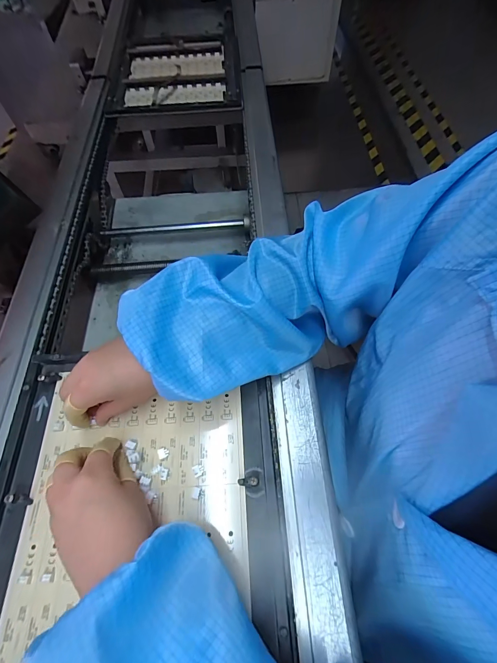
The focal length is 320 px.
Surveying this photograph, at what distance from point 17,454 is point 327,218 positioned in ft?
1.299

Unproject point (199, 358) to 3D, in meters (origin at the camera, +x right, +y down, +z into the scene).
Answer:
(-0.046, 0.025, 0.303)

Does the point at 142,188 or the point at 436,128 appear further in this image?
the point at 436,128

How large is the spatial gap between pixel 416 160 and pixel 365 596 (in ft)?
5.729

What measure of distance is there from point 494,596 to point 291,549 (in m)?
0.167

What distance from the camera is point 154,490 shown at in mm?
312

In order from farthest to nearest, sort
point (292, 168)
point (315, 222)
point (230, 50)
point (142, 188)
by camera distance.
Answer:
point (292, 168), point (142, 188), point (230, 50), point (315, 222)

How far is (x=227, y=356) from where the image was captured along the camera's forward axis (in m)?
0.320

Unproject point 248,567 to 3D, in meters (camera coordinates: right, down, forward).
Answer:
(0.000, 0.204, 0.280)

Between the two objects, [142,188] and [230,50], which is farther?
[142,188]

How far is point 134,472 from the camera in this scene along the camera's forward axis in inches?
12.33

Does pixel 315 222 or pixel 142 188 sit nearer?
pixel 315 222

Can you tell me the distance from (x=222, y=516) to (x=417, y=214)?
30.6 centimetres

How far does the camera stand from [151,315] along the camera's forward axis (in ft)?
0.956

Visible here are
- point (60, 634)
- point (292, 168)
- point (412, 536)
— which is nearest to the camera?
point (60, 634)

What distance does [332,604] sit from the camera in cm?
26.0

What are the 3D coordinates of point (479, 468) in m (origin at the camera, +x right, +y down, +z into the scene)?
(0.131, 0.078, 0.183)

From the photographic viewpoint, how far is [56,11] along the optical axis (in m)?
1.078

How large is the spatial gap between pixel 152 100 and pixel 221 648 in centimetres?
79.0

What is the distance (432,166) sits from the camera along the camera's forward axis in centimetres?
151.2

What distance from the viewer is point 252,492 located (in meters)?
0.311

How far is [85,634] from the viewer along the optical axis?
0.173 metres

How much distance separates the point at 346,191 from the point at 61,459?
1626mm
